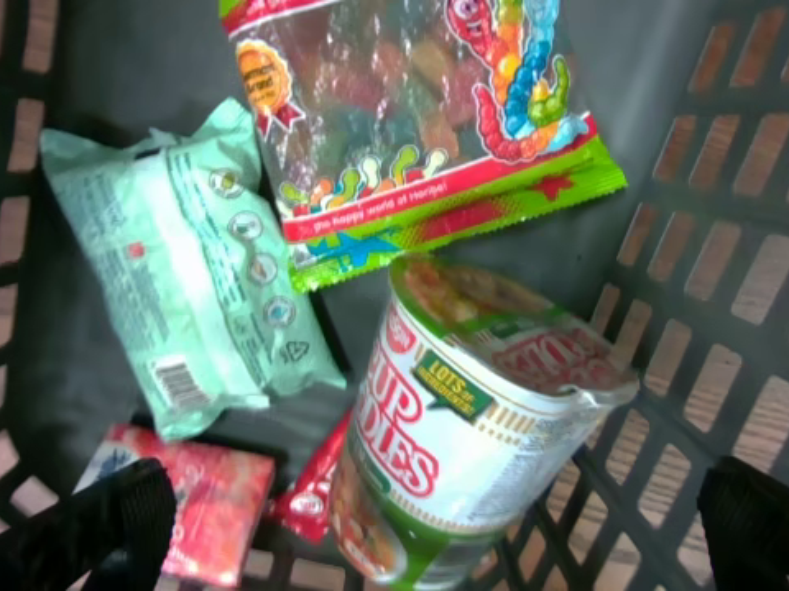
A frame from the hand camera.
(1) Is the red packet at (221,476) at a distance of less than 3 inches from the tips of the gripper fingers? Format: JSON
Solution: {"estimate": false}
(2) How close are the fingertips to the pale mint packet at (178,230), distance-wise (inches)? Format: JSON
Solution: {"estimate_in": 6.0}
